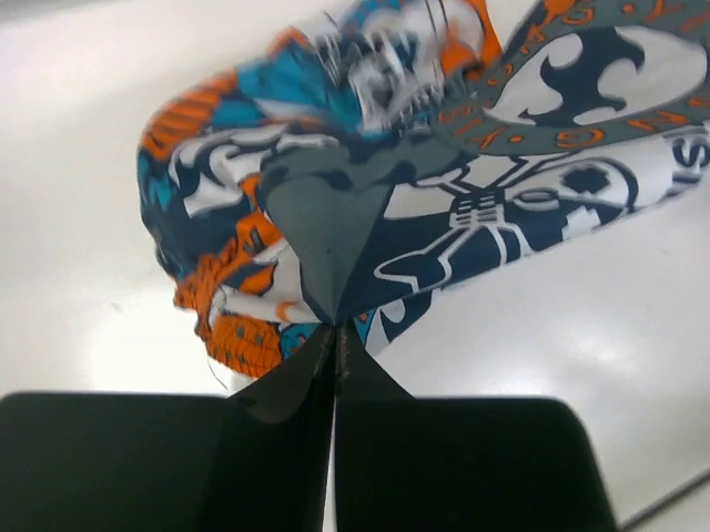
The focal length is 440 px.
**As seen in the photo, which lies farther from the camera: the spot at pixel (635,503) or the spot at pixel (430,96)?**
spot at pixel (635,503)

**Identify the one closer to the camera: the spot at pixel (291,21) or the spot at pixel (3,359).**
spot at pixel (3,359)

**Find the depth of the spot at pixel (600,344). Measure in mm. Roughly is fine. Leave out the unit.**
477

